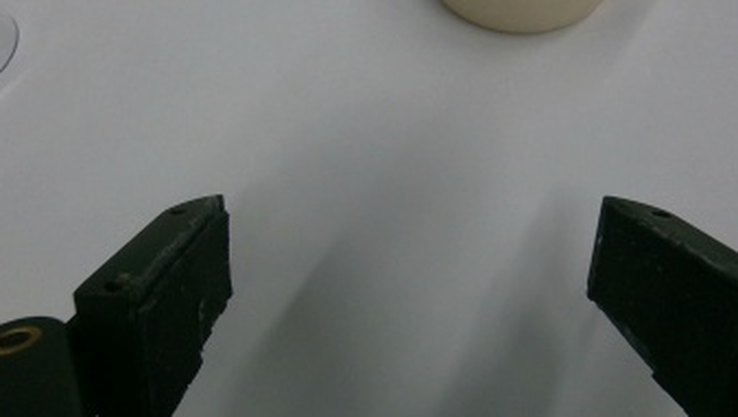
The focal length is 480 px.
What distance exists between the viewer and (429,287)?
0.412ft

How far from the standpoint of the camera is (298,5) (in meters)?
0.17

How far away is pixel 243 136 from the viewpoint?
0.15m

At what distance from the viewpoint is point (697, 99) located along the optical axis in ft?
0.45

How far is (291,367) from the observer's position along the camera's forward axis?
4.73 inches

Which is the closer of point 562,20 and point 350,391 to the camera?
point 350,391

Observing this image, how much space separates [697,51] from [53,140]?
20.7cm

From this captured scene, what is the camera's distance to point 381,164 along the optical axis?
0.14 meters

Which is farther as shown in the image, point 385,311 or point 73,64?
point 73,64

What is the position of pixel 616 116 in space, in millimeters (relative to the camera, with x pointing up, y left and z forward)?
(27, -73, 139)

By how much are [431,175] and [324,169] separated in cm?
3.2

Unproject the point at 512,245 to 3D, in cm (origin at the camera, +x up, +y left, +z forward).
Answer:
(-1.0, -3.8, 12.8)

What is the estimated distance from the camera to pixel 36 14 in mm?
175

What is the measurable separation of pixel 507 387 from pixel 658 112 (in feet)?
0.30

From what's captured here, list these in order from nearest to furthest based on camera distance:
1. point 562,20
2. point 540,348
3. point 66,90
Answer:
point 540,348, point 562,20, point 66,90

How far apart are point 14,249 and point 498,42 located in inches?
6.39

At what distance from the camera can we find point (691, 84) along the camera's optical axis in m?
0.14

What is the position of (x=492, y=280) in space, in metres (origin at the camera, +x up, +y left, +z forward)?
(-0.019, -0.032, 0.125)

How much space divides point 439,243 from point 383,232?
0.02 m

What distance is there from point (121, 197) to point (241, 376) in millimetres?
66

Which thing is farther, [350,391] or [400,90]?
[400,90]

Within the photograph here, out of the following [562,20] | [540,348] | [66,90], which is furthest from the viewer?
[66,90]

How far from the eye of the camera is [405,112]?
14.6 cm
